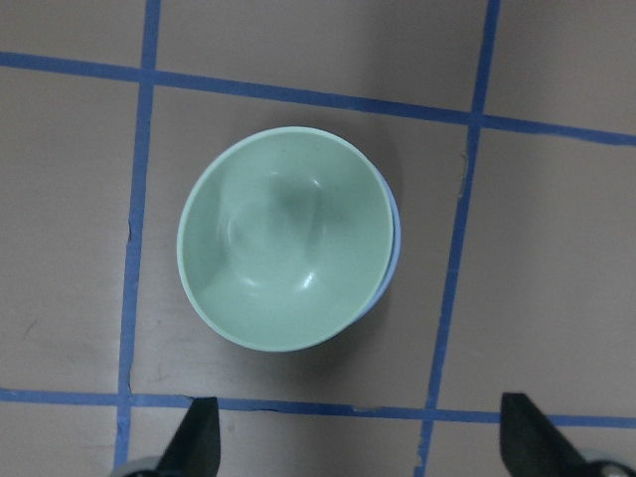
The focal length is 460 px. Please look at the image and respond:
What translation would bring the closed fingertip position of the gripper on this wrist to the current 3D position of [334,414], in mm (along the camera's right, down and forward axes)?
(0, 104, 266)

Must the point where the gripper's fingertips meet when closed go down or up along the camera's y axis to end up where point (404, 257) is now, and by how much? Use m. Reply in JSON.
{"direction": "up", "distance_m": 0.042}

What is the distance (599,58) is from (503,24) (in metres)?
0.091

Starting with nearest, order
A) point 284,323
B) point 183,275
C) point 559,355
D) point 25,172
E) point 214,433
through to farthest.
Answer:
1. point 214,433
2. point 183,275
3. point 284,323
4. point 25,172
5. point 559,355

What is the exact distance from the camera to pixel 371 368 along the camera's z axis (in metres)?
0.426

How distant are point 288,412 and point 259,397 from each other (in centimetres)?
3.0

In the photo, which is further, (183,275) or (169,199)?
(169,199)

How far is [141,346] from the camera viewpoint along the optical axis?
397mm

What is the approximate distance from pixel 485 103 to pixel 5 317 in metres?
0.445

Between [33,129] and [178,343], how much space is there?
21.0 cm

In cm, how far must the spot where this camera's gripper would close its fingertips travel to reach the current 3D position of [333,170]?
21.0

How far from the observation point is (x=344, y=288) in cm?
35.2

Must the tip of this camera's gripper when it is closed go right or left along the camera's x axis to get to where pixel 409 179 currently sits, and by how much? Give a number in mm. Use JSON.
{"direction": "right", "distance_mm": 66}

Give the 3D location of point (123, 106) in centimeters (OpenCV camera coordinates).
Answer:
(-15.7, -10.7, 36.8)

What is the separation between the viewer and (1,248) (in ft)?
1.232

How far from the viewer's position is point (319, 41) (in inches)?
14.99

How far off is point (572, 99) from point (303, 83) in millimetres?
237

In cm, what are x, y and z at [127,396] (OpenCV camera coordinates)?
(-16.8, 13.5, 40.0)

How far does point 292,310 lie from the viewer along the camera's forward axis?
356 mm

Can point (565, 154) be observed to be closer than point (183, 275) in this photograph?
No

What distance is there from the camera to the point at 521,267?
42.8cm

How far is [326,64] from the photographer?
0.384 m

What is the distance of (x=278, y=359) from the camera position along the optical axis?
0.415 m

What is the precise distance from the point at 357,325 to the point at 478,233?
0.454ft

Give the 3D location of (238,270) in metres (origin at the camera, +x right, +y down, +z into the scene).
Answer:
(-0.064, 0.024, 0.364)

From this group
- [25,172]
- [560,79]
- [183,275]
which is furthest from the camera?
[560,79]

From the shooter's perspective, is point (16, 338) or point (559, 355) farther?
point (559, 355)
